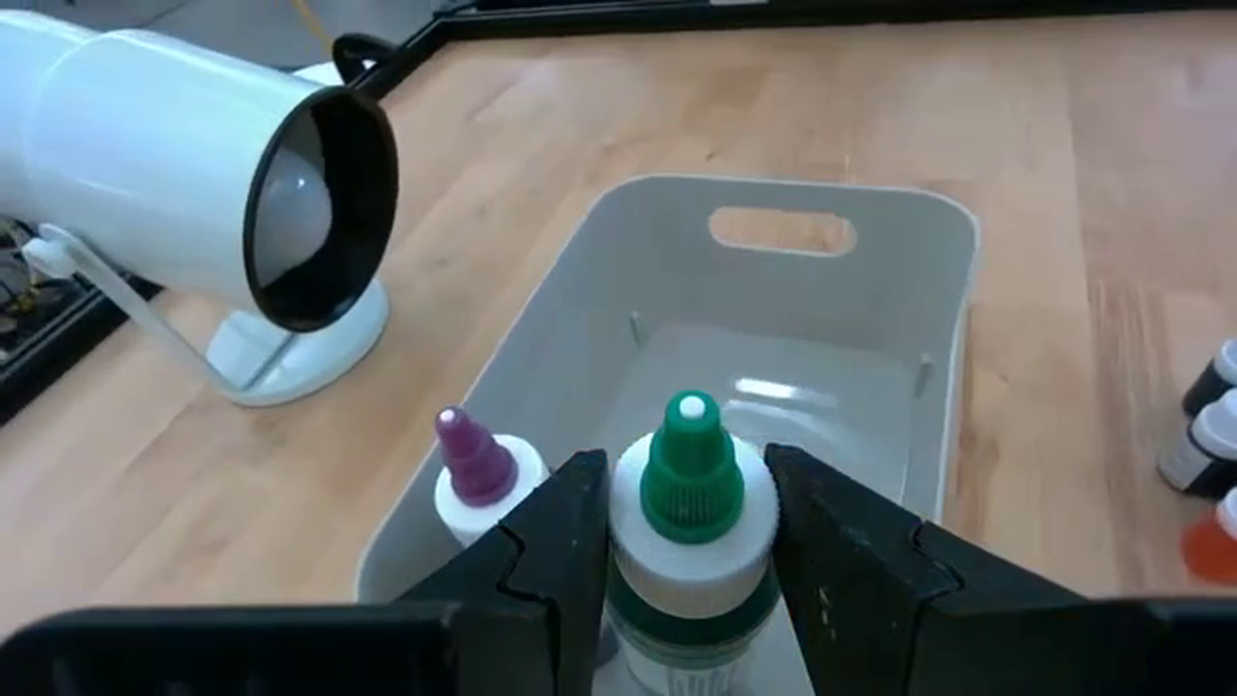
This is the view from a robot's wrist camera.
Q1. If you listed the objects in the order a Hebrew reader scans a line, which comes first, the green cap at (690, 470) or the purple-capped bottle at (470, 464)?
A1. The green cap

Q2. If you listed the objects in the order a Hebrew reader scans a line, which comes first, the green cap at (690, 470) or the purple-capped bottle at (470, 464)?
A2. The green cap

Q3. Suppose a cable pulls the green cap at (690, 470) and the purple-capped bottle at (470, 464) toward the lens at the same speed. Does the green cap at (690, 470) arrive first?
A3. Yes

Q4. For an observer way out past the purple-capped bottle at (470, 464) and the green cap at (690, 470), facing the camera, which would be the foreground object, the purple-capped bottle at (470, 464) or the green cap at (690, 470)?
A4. The purple-capped bottle

